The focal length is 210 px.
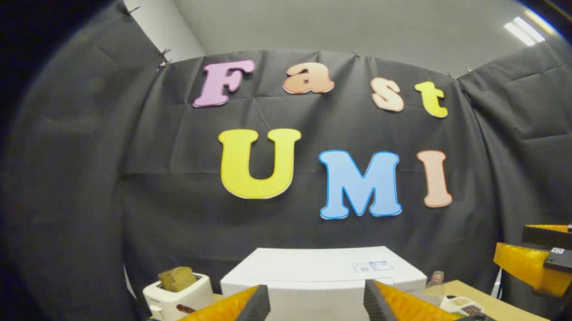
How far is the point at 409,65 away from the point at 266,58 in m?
0.936

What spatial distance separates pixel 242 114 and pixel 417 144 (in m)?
0.878

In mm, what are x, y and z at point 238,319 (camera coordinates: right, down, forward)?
(-30, 94, 80)

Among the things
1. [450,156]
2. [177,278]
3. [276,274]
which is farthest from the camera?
[450,156]

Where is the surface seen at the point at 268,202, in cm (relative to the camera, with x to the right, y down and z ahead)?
(-7.4, 19.4, 83.3)

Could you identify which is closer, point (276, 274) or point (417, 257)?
point (276, 274)

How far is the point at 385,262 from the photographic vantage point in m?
0.408

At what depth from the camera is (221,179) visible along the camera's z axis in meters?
0.856

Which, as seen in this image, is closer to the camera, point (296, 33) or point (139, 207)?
point (139, 207)

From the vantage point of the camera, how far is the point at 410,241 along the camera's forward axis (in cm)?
71.4

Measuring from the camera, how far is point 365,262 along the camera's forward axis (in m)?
0.428

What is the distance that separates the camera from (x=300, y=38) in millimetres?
2158

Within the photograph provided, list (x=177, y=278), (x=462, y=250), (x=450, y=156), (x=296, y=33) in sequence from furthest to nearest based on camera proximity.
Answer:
(x=296, y=33), (x=450, y=156), (x=462, y=250), (x=177, y=278)

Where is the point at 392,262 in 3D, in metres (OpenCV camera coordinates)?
(0.254, 0.276, 0.401)

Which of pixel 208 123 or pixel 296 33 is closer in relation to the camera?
pixel 208 123

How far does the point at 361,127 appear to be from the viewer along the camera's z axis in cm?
94.2

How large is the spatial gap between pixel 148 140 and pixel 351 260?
40.75 inches

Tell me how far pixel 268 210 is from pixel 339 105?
661 mm

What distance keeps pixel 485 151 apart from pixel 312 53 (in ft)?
3.985

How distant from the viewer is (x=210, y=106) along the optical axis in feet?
3.248

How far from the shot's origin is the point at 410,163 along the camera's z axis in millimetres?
859

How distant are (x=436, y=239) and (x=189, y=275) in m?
1.007

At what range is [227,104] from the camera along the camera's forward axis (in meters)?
0.999
